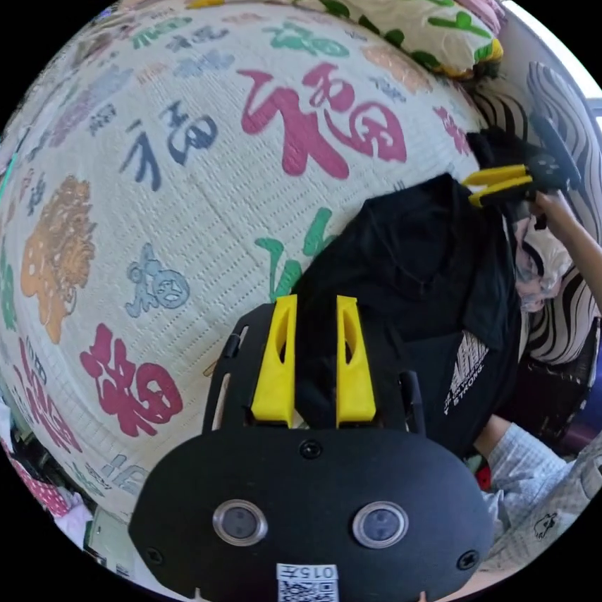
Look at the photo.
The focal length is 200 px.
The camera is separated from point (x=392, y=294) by 22.8 centimeters.
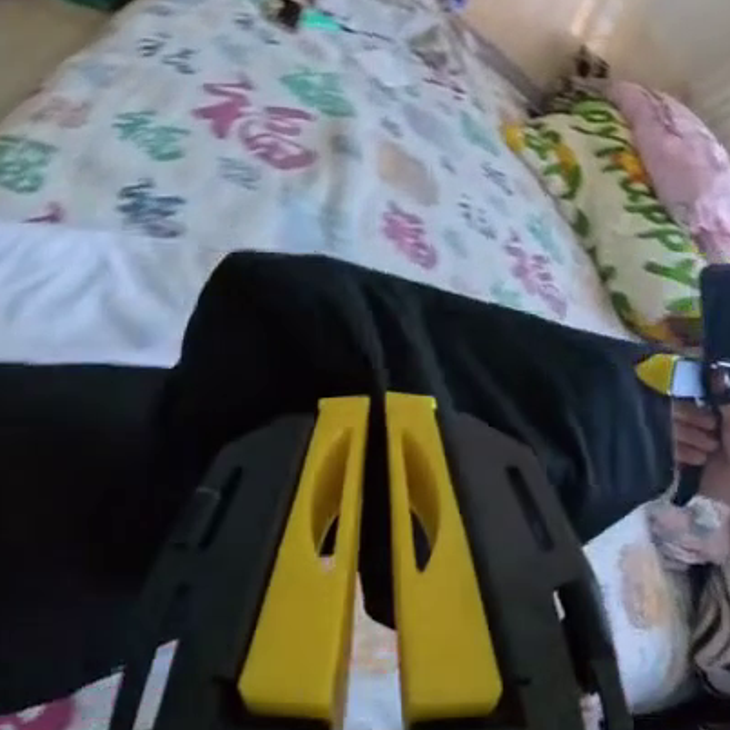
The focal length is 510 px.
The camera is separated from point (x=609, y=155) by 171.0 centimeters.
